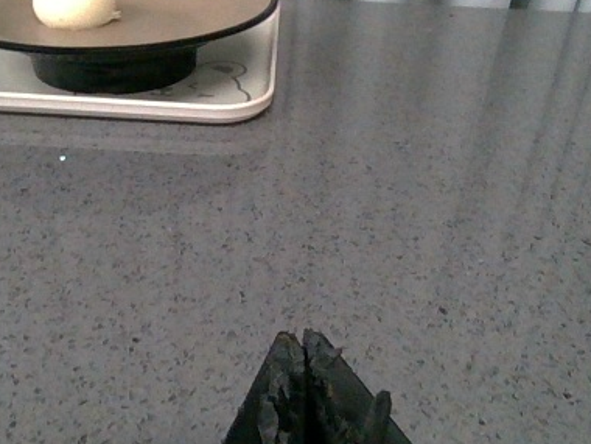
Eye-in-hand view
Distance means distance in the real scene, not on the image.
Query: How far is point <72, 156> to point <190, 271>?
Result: about 11.9 centimeters
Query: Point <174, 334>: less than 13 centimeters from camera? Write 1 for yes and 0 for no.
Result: 0
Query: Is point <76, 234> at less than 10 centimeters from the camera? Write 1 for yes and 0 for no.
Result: 0
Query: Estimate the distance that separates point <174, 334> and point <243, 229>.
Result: about 7.2 centimeters
